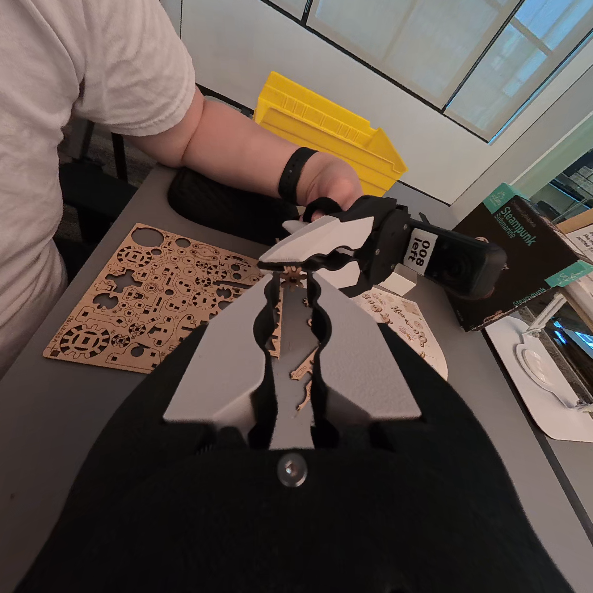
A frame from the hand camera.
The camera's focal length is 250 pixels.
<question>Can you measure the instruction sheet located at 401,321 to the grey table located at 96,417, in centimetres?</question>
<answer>Estimated: 34.5 cm.</answer>
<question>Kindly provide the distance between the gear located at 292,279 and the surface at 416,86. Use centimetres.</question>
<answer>Just about 319.1 cm.</answer>
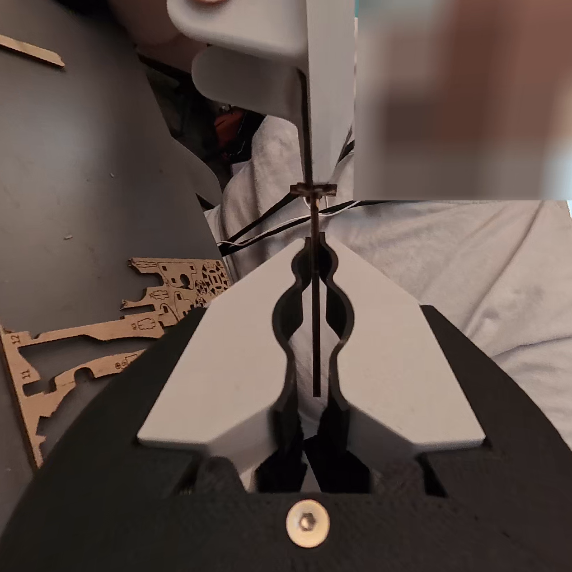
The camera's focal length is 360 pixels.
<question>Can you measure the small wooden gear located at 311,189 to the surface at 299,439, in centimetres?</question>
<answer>Estimated: 24.7 cm.</answer>
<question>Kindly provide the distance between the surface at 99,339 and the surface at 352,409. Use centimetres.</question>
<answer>Just about 14.9 cm.</answer>
